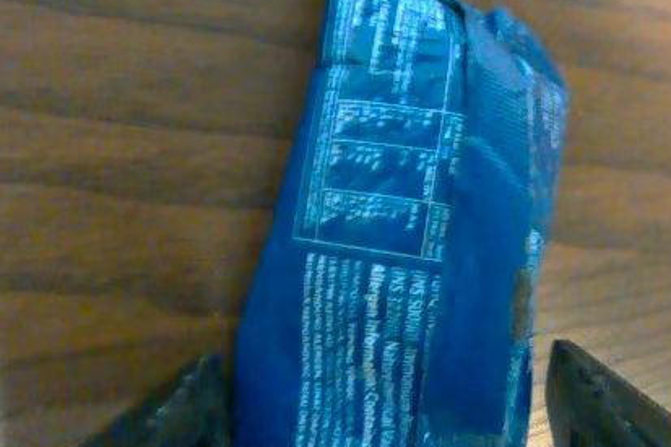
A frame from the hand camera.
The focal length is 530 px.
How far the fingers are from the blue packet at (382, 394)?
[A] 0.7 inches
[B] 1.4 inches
[A] 0.7 inches
